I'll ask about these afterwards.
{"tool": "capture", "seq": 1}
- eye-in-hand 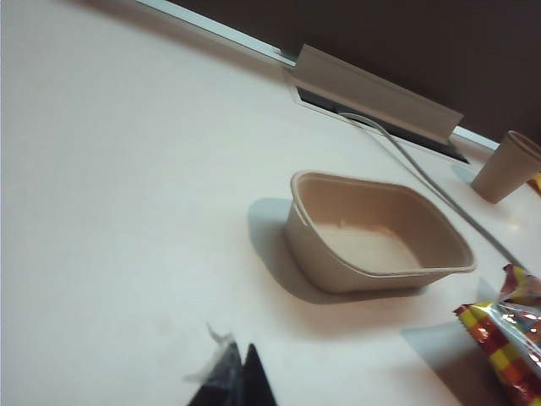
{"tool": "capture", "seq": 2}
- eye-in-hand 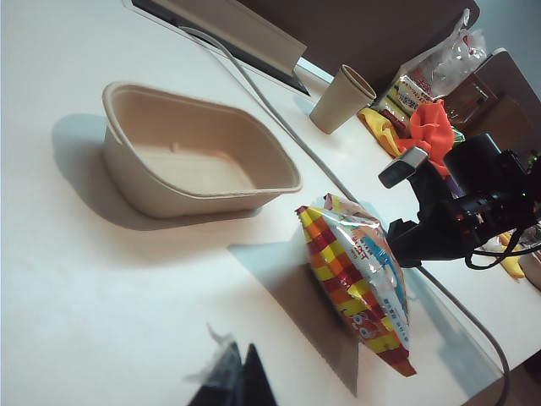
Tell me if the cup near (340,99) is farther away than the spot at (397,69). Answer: No
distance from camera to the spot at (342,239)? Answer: ~29.4 centimeters
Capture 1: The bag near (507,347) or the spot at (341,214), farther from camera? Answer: The spot at (341,214)
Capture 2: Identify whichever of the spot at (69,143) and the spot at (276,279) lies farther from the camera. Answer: The spot at (276,279)
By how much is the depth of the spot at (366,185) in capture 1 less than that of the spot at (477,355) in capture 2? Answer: 12.2 centimeters
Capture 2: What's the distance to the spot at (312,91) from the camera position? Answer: ~81.0 centimeters
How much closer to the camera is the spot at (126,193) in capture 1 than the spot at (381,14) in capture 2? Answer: 54.5 centimeters
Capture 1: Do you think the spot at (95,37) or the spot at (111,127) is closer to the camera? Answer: The spot at (111,127)
